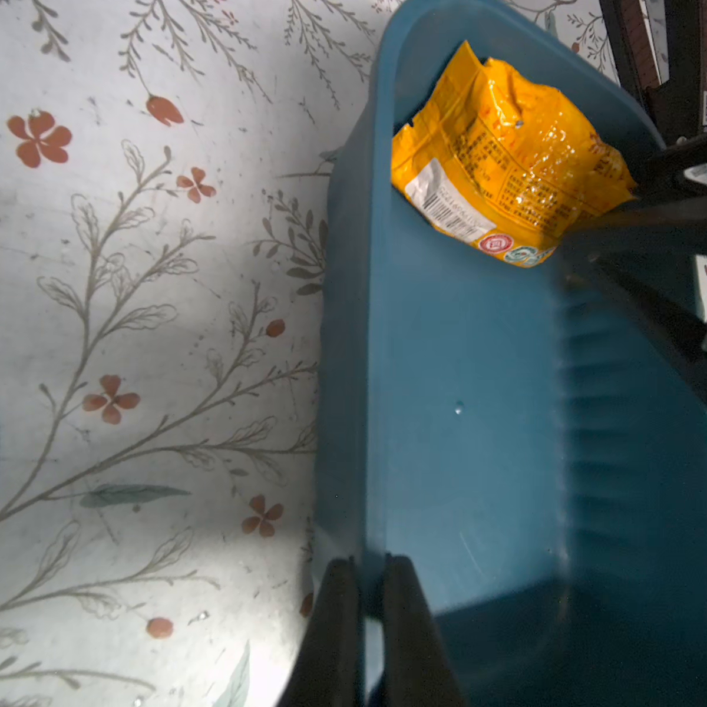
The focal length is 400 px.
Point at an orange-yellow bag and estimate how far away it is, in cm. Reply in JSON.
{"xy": [504, 165], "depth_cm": 15.7}
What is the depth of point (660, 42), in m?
0.304
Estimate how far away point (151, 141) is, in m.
0.136
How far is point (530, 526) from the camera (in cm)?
18.7
